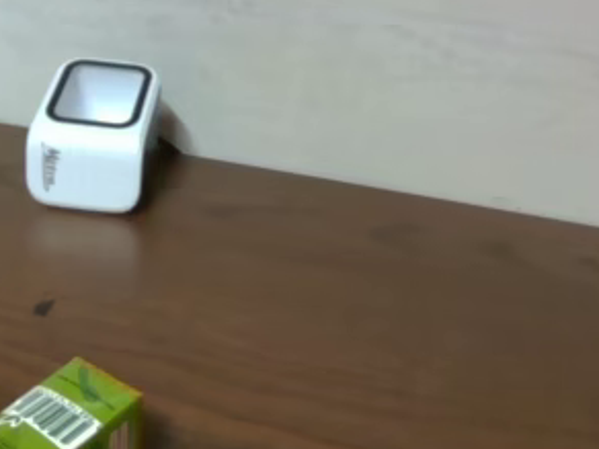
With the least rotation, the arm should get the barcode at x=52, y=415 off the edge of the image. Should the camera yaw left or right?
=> Right
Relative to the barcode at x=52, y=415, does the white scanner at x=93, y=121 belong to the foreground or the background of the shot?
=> The background
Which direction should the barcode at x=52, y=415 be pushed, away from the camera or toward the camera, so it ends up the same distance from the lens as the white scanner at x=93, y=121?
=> Away from the camera
